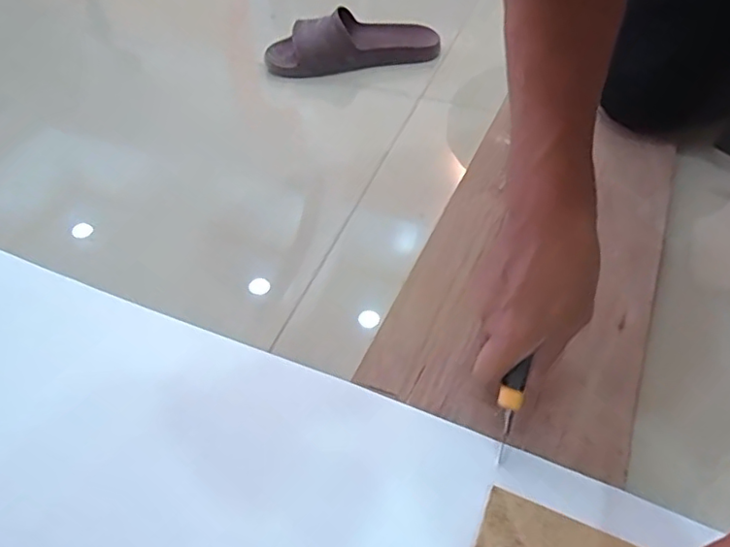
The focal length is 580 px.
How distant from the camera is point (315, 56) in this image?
0.756m

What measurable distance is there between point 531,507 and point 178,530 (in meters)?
0.229

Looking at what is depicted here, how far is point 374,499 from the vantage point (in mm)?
391

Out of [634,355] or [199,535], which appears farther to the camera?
[634,355]

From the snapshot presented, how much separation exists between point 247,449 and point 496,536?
178 millimetres

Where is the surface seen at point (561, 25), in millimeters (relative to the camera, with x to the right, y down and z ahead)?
(123, -155, 362)

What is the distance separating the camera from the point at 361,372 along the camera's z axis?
1.497 ft

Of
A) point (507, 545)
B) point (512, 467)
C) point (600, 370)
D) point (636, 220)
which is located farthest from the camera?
point (636, 220)

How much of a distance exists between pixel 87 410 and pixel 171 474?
3.71 inches

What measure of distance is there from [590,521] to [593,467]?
3.8 cm

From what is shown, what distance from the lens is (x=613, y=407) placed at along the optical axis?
43.7 centimetres

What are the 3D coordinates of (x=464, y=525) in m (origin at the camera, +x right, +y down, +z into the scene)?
(0.066, 0.166, 0.382)

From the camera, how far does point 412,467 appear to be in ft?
1.326

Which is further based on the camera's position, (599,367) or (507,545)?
(599,367)

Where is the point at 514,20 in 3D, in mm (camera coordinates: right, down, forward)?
(98, -165, 378)

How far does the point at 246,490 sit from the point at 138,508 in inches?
2.77

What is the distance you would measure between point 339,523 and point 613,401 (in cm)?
22.4

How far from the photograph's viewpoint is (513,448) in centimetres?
41.2

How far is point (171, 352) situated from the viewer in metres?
0.476

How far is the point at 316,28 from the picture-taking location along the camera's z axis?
0.774 m

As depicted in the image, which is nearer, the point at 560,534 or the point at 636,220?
the point at 560,534

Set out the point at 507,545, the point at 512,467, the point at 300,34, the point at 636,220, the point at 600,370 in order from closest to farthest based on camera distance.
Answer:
1. the point at 507,545
2. the point at 512,467
3. the point at 600,370
4. the point at 636,220
5. the point at 300,34

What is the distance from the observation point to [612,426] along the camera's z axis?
428 mm
